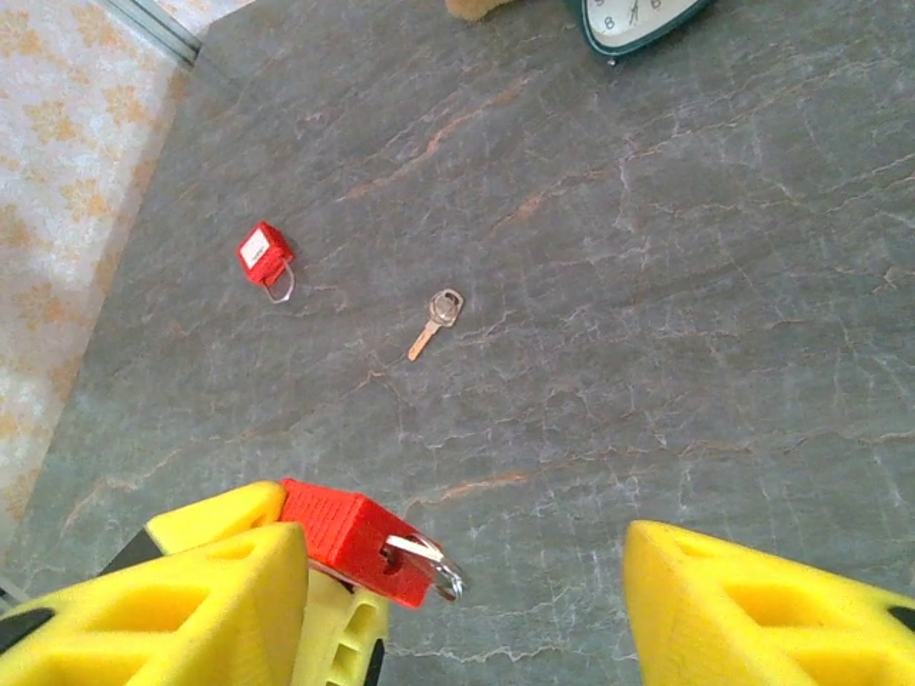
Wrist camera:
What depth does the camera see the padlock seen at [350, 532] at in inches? 5.9in.
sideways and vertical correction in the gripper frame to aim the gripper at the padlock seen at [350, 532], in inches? Left by 1.2in, down by 1.6in.
